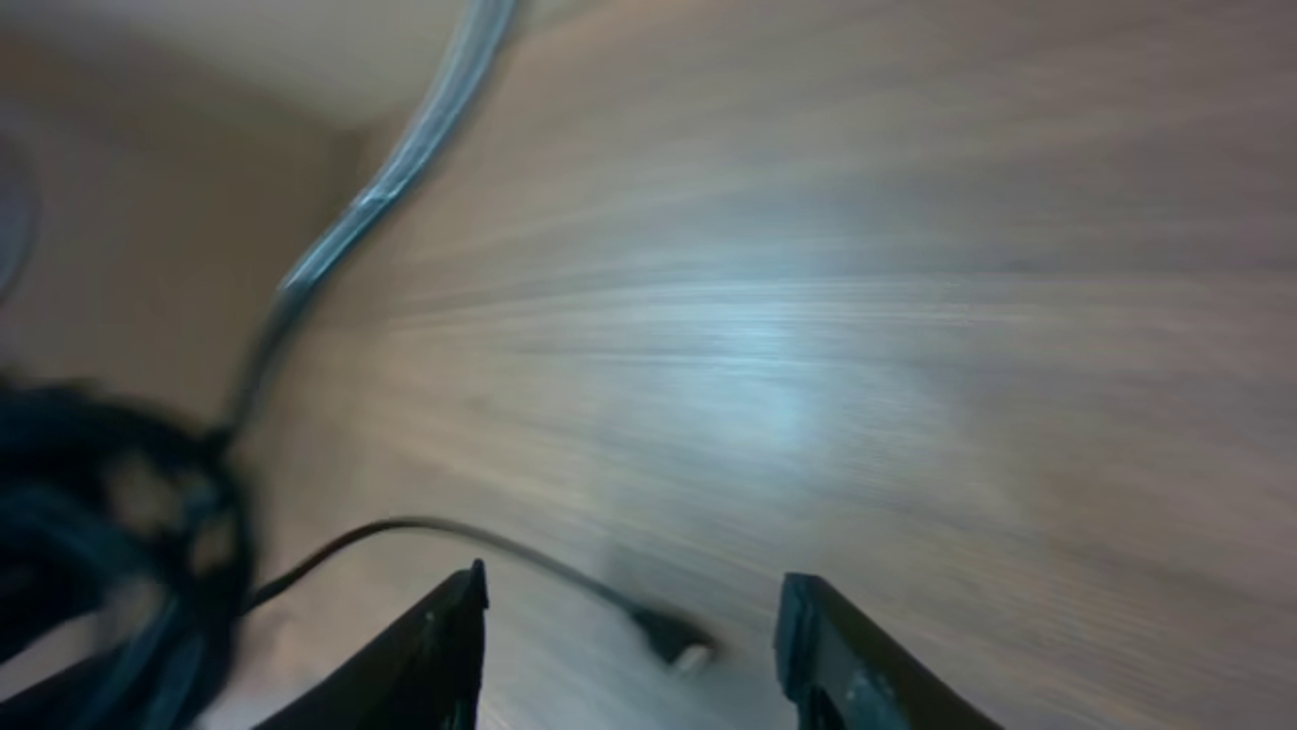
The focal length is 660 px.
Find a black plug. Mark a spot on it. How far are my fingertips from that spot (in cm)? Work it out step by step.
Where the fingertips would meet: at (640, 605), depth: about 9.5 cm
Black plug: at (681, 645), depth: about 32.9 cm
Forward = object depth - fingertip depth = 32.9 - 9.5 = 23.4 cm
Right of the fingertips: about 2.0 cm
Down from the fingertips: about 10.7 cm
Straight-line distance = sqrt(forward^2 + right^2 + down^2) = sqrt(23.4^2 + 2.0^2 + 10.7^2) = 25.8 cm
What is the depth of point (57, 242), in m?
0.71
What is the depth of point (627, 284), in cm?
42.1
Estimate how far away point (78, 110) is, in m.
0.71
